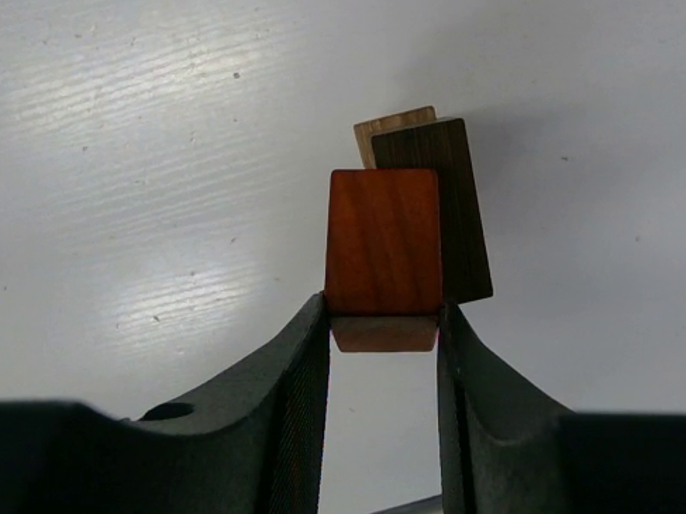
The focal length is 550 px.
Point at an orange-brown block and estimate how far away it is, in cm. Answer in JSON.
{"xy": [383, 255], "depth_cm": 14.2}
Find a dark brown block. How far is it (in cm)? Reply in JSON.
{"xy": [435, 144], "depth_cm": 17.1}
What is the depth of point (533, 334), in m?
0.336
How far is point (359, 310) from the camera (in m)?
0.137
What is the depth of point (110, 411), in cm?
32.0
